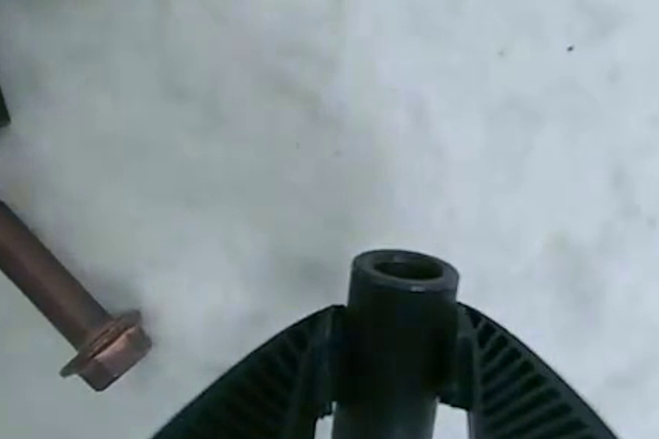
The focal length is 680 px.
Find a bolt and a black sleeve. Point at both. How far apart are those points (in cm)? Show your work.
Bolt: pixel (25, 268), depth ~ 13.9 cm
Black sleeve: pixel (397, 385), depth ~ 11.7 cm
Difference in the image plane ~ 7.8 cm
Depth difference = 13.9 - 11.7 = 2.2 cm
Total distance = sqrt(difference in the image plane**2 + depth difference**2) = sqrt(7.8**2 + 2.2**2) = 8.1 cm
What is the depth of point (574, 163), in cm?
14.2
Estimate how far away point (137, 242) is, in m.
0.149
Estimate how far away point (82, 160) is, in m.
0.144
